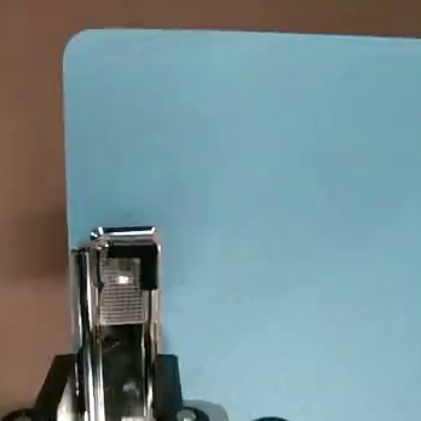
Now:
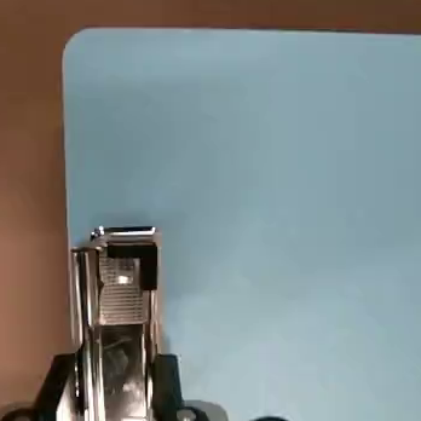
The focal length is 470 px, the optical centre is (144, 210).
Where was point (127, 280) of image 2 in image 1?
moved
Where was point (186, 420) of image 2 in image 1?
on the gripper
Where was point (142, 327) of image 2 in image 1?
moved
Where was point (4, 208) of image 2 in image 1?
hidden
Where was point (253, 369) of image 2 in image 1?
out of view
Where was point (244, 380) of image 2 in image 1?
out of view
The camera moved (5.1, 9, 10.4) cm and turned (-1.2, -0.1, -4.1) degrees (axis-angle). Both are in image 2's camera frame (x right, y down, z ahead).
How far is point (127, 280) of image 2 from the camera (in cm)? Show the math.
In image 1: it moved, so can't triangulate
Estimated depth ≈ 13.8 cm
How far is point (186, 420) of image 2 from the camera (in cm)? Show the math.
In image 1: it moves with the camera, so can't triangulate
Estimated depth ≈ 10.6 cm
